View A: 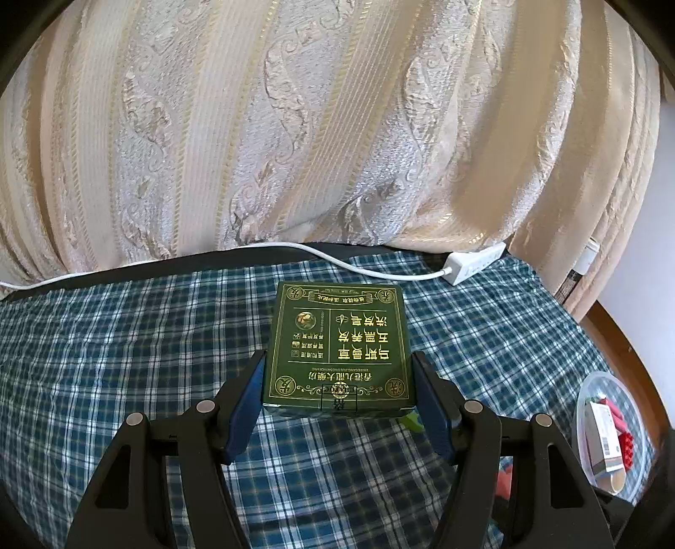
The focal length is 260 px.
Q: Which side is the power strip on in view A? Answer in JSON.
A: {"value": "right"}
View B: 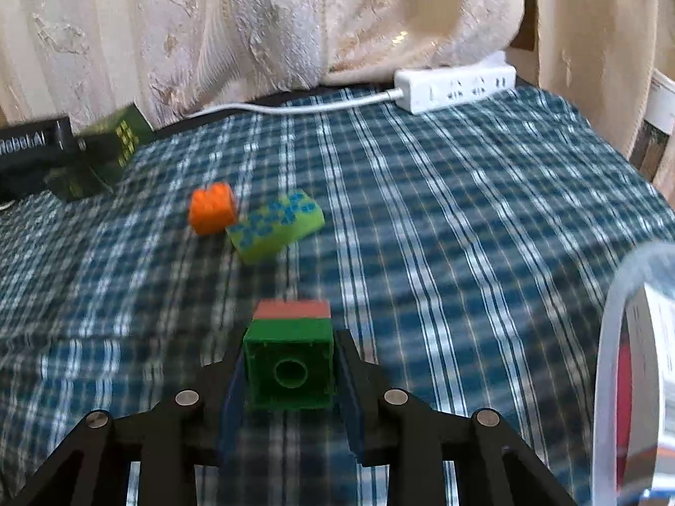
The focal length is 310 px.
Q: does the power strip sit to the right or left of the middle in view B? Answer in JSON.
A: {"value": "right"}
